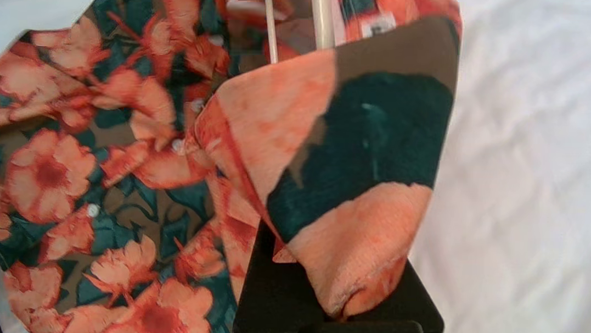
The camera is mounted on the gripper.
### Tell me how far into the scene the spot at (521, 306) sits, measured from the camera. Use a full sentence.
The depth of the spot at (521, 306) is 12.2 inches.

### depth of the spot at (551, 302)
Use a full sentence.
From the lens, the spot at (551, 302) is about 12.2 inches away.

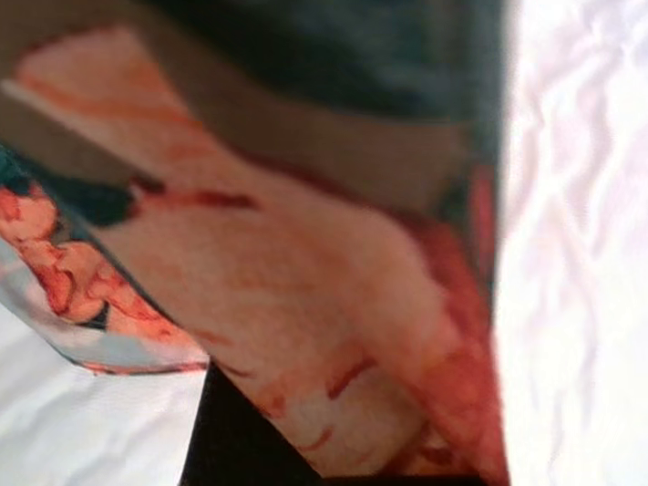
### Tell me how far into the scene the spot at (594, 137) sits, measured from the camera. Use a full sentence.
The depth of the spot at (594, 137) is 22.9 inches.

### depth of the spot at (537, 439)
Use a full sentence.
From the lens, the spot at (537, 439) is about 21.6 inches away.

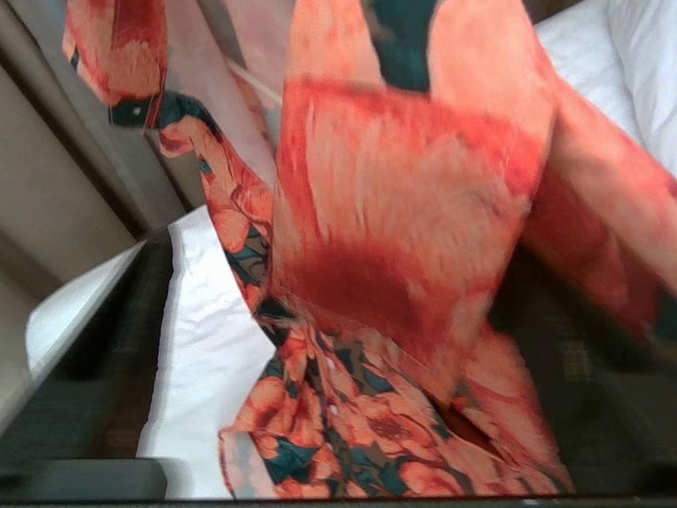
### Tell me how far into the scene the spot at (261, 384) sits, measured from the camera. Use a full sentence.
The depth of the spot at (261, 384) is 24.7 inches.

### depth of the spot at (58, 130)
Use a full sentence.
From the lens, the spot at (58, 130) is about 40.2 inches away.

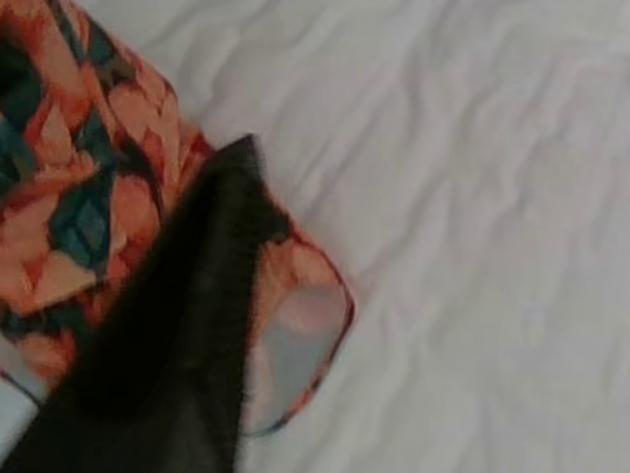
### Tell me how far into the scene the spot at (307, 61) sits, measured from the camera. Use a full sentence.
The depth of the spot at (307, 61) is 26.2 inches.

### depth of the spot at (438, 157)
Use a full sentence.
From the lens, the spot at (438, 157) is about 24.8 inches away.

